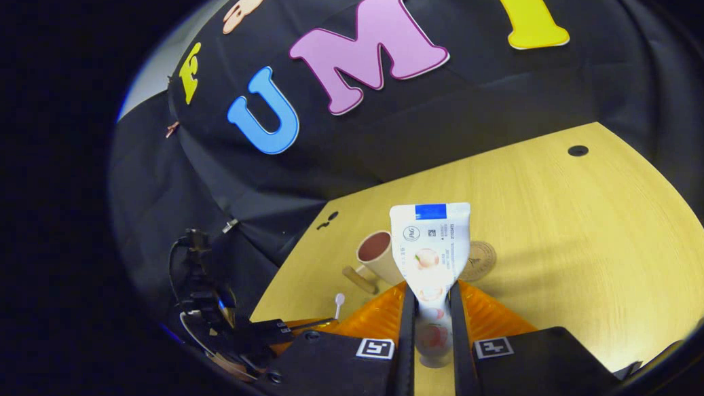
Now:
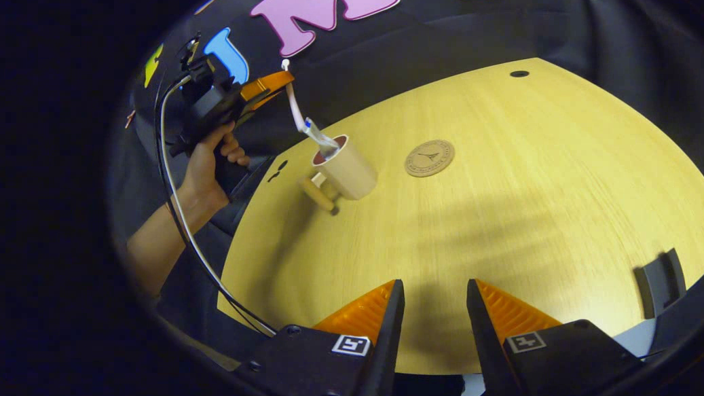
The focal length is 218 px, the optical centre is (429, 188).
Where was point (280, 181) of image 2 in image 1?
[327, 235]
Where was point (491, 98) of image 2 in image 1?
[545, 185]
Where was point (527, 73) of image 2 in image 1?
[585, 149]
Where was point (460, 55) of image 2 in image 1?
[516, 122]
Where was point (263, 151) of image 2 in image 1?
[313, 195]
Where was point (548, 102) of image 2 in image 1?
[603, 197]
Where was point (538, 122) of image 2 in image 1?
[587, 229]
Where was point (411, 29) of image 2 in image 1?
[463, 94]
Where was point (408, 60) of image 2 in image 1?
[461, 128]
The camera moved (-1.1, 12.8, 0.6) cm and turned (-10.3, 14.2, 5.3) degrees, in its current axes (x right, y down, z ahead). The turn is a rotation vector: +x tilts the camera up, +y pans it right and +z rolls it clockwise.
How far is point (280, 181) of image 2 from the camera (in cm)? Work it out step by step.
In image 1: (327, 235)
Lens distortion: too large to triangulate
Depth by eye ≈ 59.1 cm
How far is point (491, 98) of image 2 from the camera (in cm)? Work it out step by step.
In image 1: (545, 185)
Lens distortion: too large to triangulate
Depth by eye ≈ 43.5 cm
